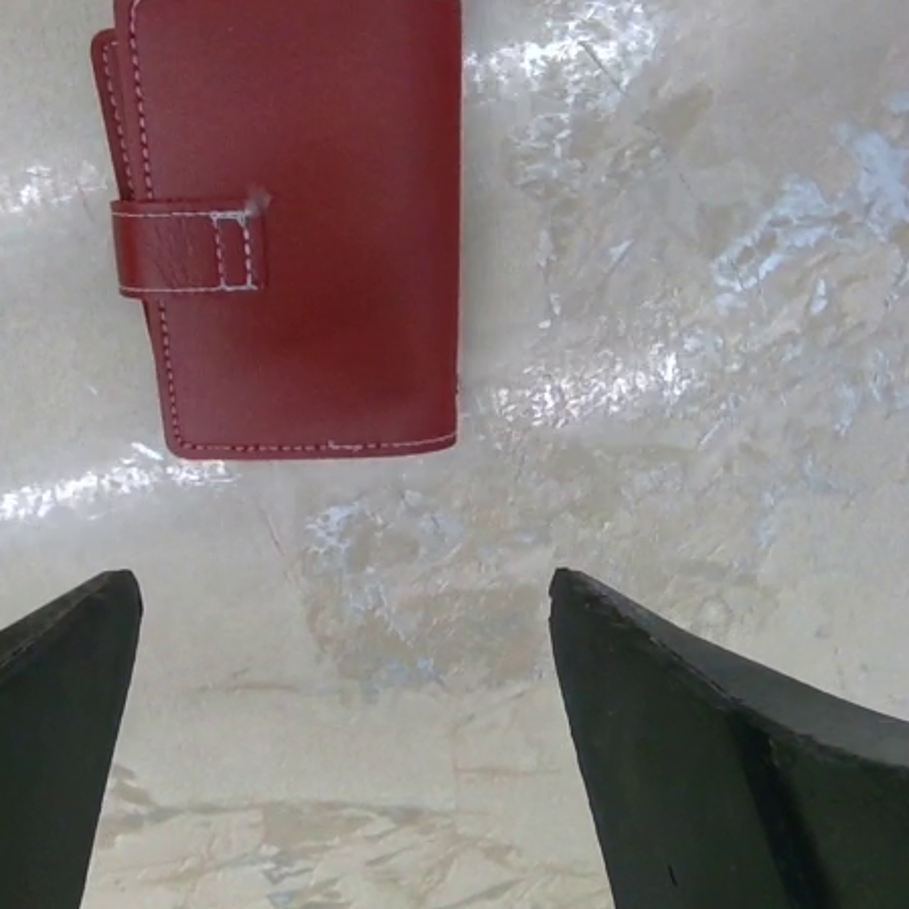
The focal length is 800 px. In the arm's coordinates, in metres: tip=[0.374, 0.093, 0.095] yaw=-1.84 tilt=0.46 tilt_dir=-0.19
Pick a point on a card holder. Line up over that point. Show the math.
Card holder: pixel (282, 128)
Where the gripper would land: (354, 472)
Gap right in the picture ≈ -0.015 m
Gap up in the picture ≈ 0.080 m
Picture right, in the arm's axes = (cos(yaw), sin(yaw)) = (cos(-1.84), sin(-1.84)) = (-0.266, -0.964)
Picture up, in the arm's axes = (-sin(yaw), cos(yaw)) = (0.964, -0.266)
Move = gap right * picture right + gap up * picture up = -0.015 * (-0.266, -0.964) + 0.080 * (0.964, -0.266) = (0.081, -0.007) m
Goal = tip + move = (0.374, 0.093) + (0.081, -0.007) = (0.455, 0.086) m
Distance to move = sqrt(0.081^2 + (-0.007)^2) = 0.081 m
Lined up to begin with (within 0.02 m)? 0.081 >= 0.02, so no
